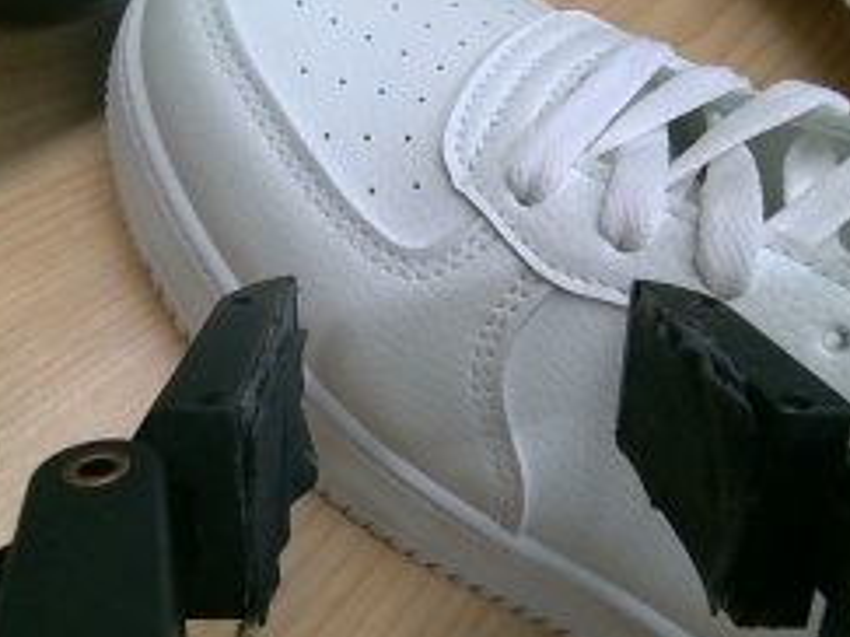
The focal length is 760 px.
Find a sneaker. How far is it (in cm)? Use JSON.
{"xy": [400, 138], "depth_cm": 12.7}
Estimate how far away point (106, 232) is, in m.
0.17
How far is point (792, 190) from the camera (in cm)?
12.1
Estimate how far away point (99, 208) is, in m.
0.17
